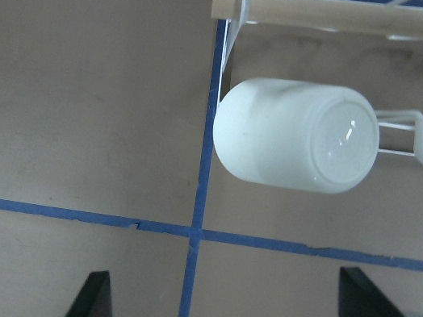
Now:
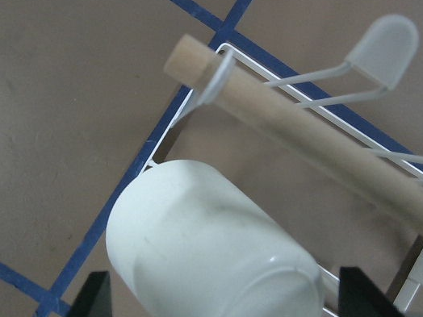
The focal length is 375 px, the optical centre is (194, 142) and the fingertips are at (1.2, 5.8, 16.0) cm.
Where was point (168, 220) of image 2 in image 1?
[253, 115]
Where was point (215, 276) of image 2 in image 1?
[296, 124]
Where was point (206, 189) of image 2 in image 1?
[268, 86]
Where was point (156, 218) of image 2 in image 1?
[245, 118]
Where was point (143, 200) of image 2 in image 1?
[231, 114]
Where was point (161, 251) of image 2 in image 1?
[257, 133]
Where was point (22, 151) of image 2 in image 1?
[128, 139]
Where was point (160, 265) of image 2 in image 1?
[260, 141]
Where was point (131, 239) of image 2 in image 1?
[234, 139]
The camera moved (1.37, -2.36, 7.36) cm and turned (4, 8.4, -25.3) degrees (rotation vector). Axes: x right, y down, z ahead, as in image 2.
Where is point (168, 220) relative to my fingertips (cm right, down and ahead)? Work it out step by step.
Match in image 1: (253, 115)
Lens distortion: small
Without the rotation = (253, 115) rotated by (-4, -8.4, 25.3) degrees = (199, 156)
Parallax in y = 156 - 220 = -64 px
Pixels from centre = 156 - 142 = 14 px
Depth = (focal length * move down - pixels from centre * move ahead) / parallax = (375 * (-2.36) - 14 * 7.36) / (-64) = (-885 - 103.04) / (-64) = -988.04 / (-64) = 15.4 cm
Right of the camera = (x - centre x) * depth / focal length = (168 - 194) * 15.4 / 375 = -1.1 cm
Down from the camera = (y - centre y) * depth / focal length = (220 - 142) * 15.4 / 375 = 3.2 cm
From the fingertips = (right, down, depth) - fingertips = (-1.1, 3.2, 15.4) - (1.2, 5.8, 16.0) = (-2.3, -2.6, -0.6) cm
Between the fingers? no
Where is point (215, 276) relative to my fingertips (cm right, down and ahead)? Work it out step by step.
Match in image 1: (296, 124)
Lens distortion: small
Without the rotation = (296, 124) rotated by (-4, -8.4, 25.3) degrees = (233, 182)
Parallax in y = 182 - 276 = -94 px
Pixels from centre = 182 - 142 = 40 px
Depth = (focal length * move down - pixels from centre * move ahead) / parallax = (375 * (-2.36) - 40 * 7.36) / (-94) = (-885 - 294.4) / (-94) = -1179.4 / (-94) = 12.5 cm
Right of the camera = (x - centre x) * depth / focal length = (215 - 194) * 12.5 / 375 = 0.7 cm
Down from the camera = (y - centre y) * depth / focal length = (276 - 142) * 12.5 / 375 = 4.5 cm
From the fingertips = (right, down, depth) - fingertips = (0.7, 4.5, 12.5) - (1.2, 5.8, 16.0) = (-0.5, -1.3, -3.5) cm
Between the fingers? maybe
